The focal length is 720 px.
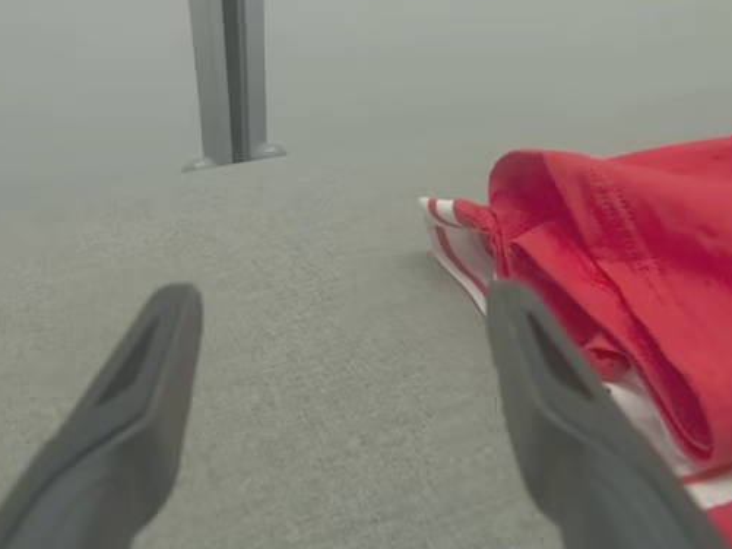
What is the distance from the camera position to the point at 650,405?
218 mm

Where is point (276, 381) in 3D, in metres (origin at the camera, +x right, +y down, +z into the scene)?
(-0.030, 0.035, 0.237)

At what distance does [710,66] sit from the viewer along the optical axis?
0.913 meters

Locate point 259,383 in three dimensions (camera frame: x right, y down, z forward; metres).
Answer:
(-0.035, 0.036, 0.236)

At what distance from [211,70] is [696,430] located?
1.874ft

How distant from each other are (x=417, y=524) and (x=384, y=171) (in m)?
0.230

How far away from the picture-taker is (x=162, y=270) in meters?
0.296

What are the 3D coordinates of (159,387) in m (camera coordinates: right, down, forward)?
(-0.023, 0.013, 0.081)

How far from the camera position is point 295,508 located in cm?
19.6

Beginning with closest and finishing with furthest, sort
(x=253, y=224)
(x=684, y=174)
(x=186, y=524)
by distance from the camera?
(x=186, y=524)
(x=684, y=174)
(x=253, y=224)

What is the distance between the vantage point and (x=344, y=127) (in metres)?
0.758

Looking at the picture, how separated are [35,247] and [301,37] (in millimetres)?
442

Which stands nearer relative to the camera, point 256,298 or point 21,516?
point 21,516

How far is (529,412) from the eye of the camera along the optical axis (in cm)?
8.5

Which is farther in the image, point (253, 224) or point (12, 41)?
point (12, 41)

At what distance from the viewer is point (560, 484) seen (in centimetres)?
8.1

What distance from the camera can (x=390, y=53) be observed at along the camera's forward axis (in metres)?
0.735

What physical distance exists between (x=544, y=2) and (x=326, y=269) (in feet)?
1.956

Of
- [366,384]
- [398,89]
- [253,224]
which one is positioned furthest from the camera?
[398,89]

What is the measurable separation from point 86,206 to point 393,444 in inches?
8.78

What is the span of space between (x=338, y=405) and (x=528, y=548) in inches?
2.82

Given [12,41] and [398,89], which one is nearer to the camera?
[12,41]

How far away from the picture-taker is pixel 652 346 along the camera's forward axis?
0.221 metres
